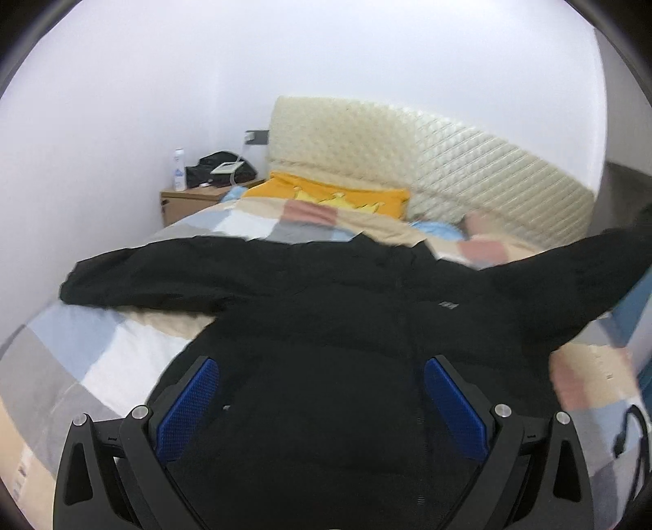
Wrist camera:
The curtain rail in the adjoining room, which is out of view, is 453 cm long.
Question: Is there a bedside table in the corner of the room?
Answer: Yes, there is.

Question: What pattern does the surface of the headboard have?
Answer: The headboard has a quilted, diamond-like pattern.

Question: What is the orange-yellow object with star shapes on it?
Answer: It is a pillow.

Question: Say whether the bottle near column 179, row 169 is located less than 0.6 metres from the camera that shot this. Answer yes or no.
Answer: No.

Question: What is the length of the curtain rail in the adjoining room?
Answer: 453 cm

